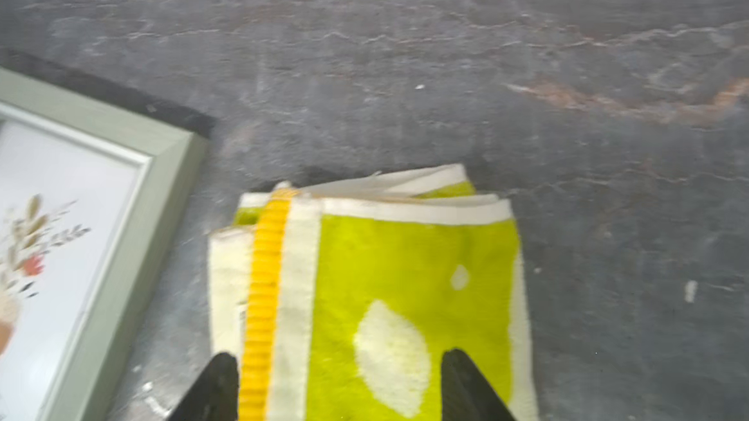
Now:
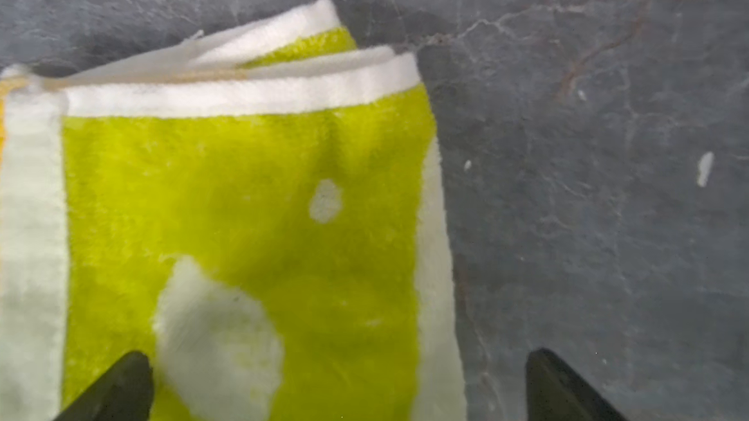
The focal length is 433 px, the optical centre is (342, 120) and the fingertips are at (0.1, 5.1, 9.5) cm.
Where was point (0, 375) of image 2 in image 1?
[281, 350]
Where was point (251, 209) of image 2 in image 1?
[419, 276]
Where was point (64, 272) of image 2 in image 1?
[310, 299]
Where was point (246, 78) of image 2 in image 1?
[424, 203]
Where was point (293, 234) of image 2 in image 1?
[441, 294]
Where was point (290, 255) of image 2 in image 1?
[438, 306]
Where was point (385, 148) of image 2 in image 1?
[494, 251]
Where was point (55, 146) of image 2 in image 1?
[315, 228]
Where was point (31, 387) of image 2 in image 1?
[293, 361]
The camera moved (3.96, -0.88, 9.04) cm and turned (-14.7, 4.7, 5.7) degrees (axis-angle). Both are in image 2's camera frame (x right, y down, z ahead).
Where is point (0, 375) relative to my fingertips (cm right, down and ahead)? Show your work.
Match in image 1: (281, 350)
Lens distortion: small
Corrected for the turn = (281, 350) rotated by (14.7, -4.7, -5.7) degrees = (268, 230)
Disparity in x = 268 - 0 = 268 px
Pixels from centre = 268 - 342 = -74 px
Depth = (focal length * move right - pixels from centre * move ahead) / disparity = (433 * 3.96 - (-74) * 9.04) / 268 = (1714.68 - (-668.96)) / 268 = 2383.64 / 268 = 8.9 cm
Right of the camera: about -7.0 cm
Down from the camera: about 4.9 cm
From the fingertips = (right, down, depth) - fingertips = (-7.0, 4.9, 8.9) - (0.1, 5.1, 9.5) = (-7.1, -0.2, -0.6) cm
Between the fingers? no
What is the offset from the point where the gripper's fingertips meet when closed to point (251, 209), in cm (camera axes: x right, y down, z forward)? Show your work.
Match in image 1: (419, 276)
Lens distortion: small
Corrected for the turn = (419, 276) rotated by (14.7, -4.7, -5.7) degrees = (388, 152)
Disparity in x = 388 - 251 = 137 px
Pixels from centre = 388 - 342 = 46 px
Depth = (focal length * move right - pixels from centre * move ahead) / disparity = (433 * 3.96 - 46 * 9.04) / 137 = (1714.68 - 415.84) / 137 = 1298.84 / 137 = 9.5 cm
Right of the camera = (x - centre x) * depth / focal length = (251 - 342) * 9.5 / 433 = -2.0 cm
Down from the camera = (y - centre y) * depth / focal length = (209 - 120) * 9.5 / 433 = 2.0 cm
From the fingertips = (right, down, depth) - fingertips = (-2.0, 2.0, 9.5) - (0.1, 5.1, 9.5) = (-2.1, -3.1, 0.0) cm
Between the fingers? no
